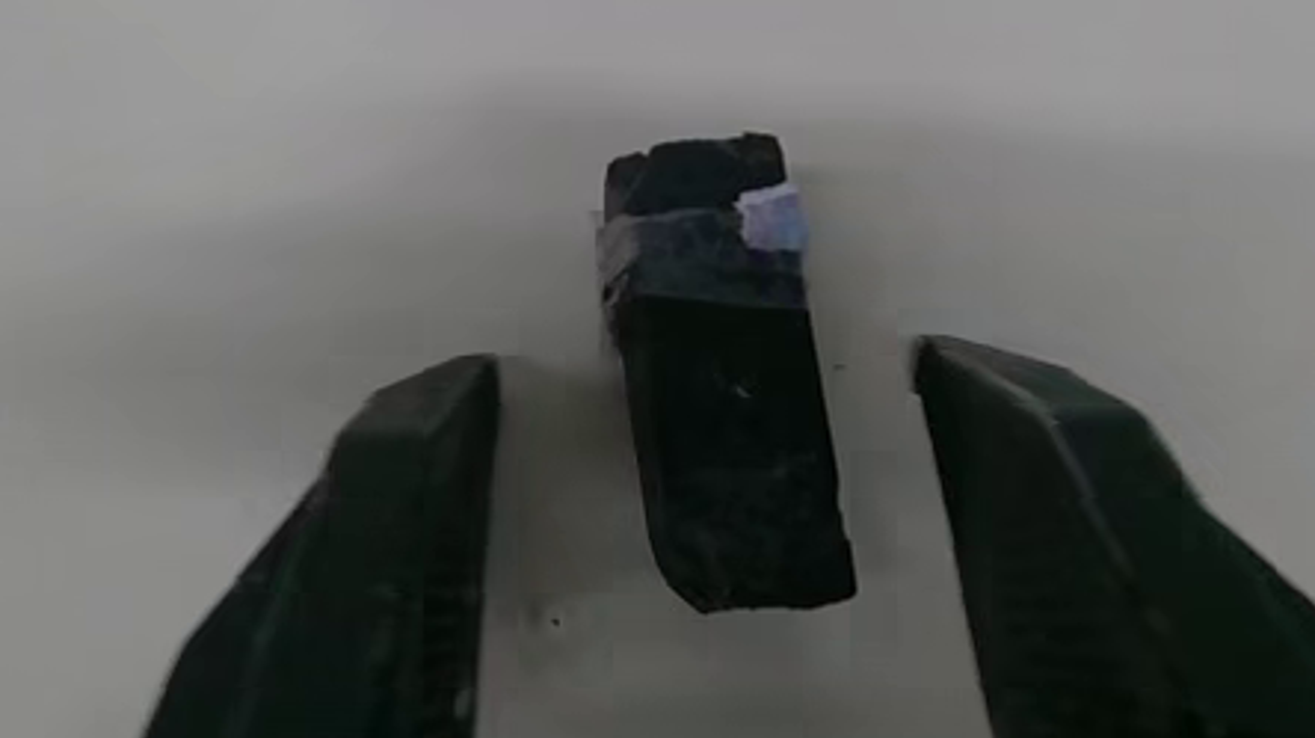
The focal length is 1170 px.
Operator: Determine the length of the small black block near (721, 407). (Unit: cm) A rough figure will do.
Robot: 4 cm
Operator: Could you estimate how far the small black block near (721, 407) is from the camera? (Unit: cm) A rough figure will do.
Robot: 9 cm
